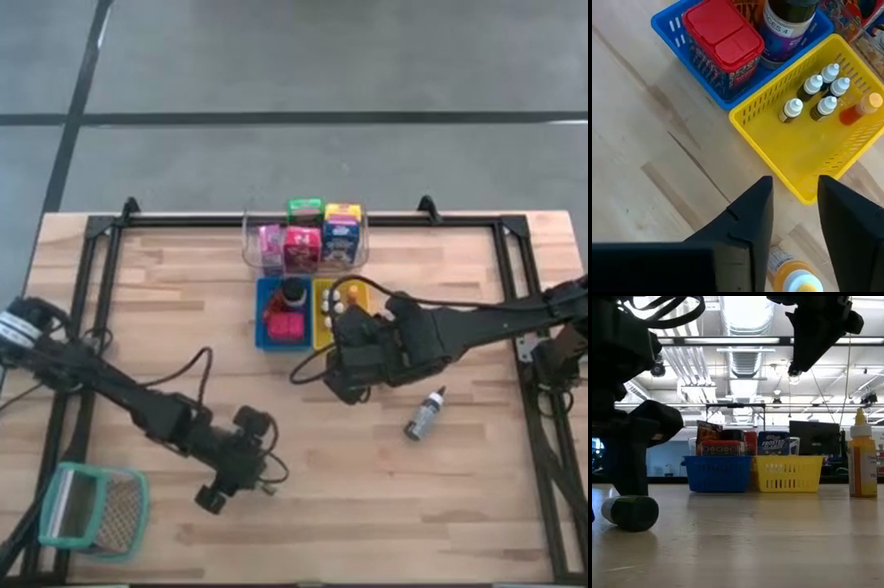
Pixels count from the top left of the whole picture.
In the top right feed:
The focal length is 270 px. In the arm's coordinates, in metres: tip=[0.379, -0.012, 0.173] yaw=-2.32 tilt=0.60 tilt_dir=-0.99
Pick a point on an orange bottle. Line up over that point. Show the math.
Orange bottle: at (786, 278)
Spot straight below the gripper: (759, 199)
Error right in the picture ≈ 0.013 m
Error up in the picture ≈ -0.060 m
Picture right, in the arm's axes = (cos(yaw), sin(yaw)) = (cos(-2.32), sin(-2.32)) = (-0.681, -0.732)
Picture up, in the arm's axes = (-sin(yaw), cos(yaw)) = (0.732, -0.681)
Move = error right · picture right + error up · picture up = 0.013 · (-0.681, -0.732) + (-0.060) · (0.732, -0.681) = (-0.053, 0.031) m
Target = tip + move = (0.379, -0.012) + (-0.053, 0.031) = (0.326, 0.019) m
Length of the move = √((-0.053)² + 0.031²) = 0.061 m
Lined up already (within 0.02 m)? 0.061 ≥ 0.02, so no
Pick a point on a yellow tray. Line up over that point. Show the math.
Yellow tray: at (843, 158)
Spot straight below the gripper: (759, 199)
Error right in the picture ≈ 0.083 m
Error up in the picture ≈ 0.042 m
Picture right, in the arm's axes = (cos(yaw), sin(yaw)) = (cos(-2.32), sin(-2.32)) = (-0.681, -0.732)
Picture up, in the arm's axes = (-sin(yaw), cos(yaw)) = (0.732, -0.681)
Move = error right · picture right + error up · picture up = 0.083 · (-0.681, -0.732) + 0.042 · (0.732, -0.681) = (-0.026, -0.089) m
Target = tip + move = (0.379, -0.012) + (-0.026, -0.089) = (0.353, -0.101) m
Length of the move = √((-0.026)² + (-0.089)²) = 0.093 m
Lined up already (within 0.02 m)? 0.093 ≥ 0.02, so no
